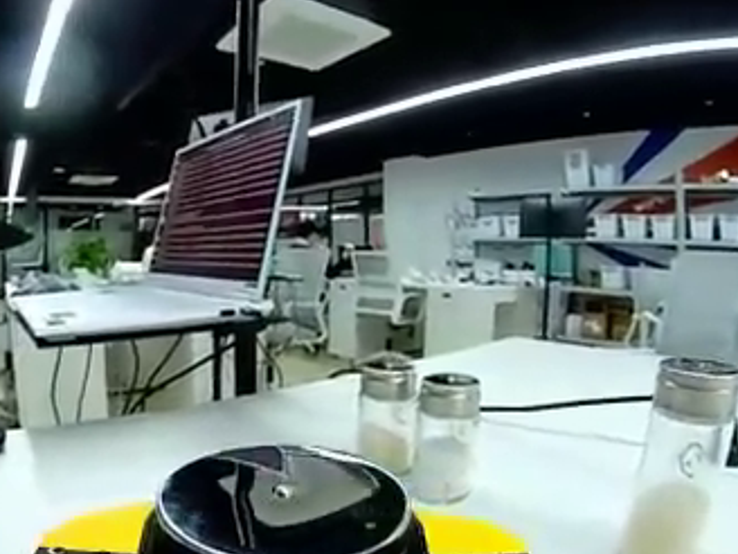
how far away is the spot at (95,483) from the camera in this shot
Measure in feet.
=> 1
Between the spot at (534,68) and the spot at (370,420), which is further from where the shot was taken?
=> spot at (534,68)
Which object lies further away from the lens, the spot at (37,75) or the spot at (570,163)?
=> spot at (570,163)
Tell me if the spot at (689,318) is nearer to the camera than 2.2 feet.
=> No
